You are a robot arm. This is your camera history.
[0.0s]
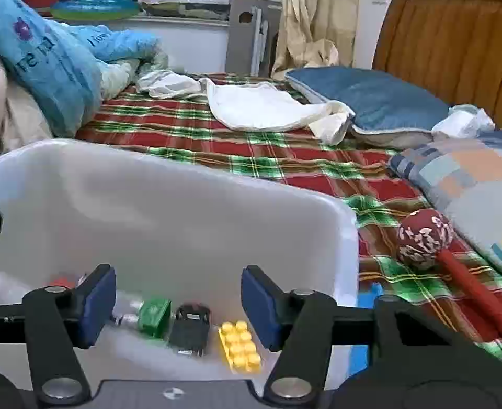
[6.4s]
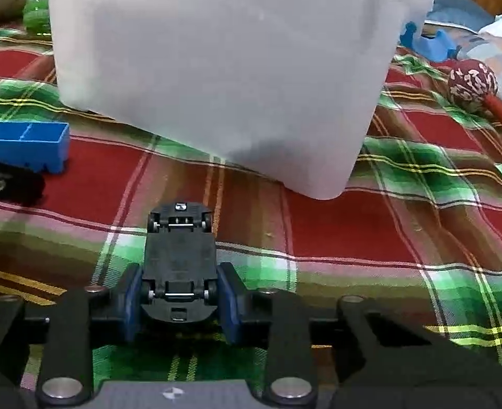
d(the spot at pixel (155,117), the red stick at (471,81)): 41.1 centimetres.
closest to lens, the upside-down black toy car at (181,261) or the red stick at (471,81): The upside-down black toy car.
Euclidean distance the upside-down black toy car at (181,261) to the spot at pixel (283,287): 5.4 centimetres.
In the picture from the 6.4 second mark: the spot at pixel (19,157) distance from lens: 18.9 centimetres.
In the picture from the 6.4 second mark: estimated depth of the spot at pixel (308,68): 19.6 centimetres.
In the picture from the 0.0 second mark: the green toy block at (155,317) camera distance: 30.3 centimetres.
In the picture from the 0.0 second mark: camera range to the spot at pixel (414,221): 45.1 centimetres.
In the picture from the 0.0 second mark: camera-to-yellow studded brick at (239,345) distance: 29.6 centimetres.
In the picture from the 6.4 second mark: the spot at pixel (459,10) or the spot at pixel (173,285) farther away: The spot at pixel (459,10).
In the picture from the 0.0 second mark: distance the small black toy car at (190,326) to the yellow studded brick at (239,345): 4.2 centimetres.
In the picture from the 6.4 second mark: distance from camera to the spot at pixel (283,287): 17.2 centimetres.
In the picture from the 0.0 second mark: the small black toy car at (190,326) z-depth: 30.5 centimetres.
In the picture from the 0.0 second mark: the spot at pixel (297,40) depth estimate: 174.4 centimetres.
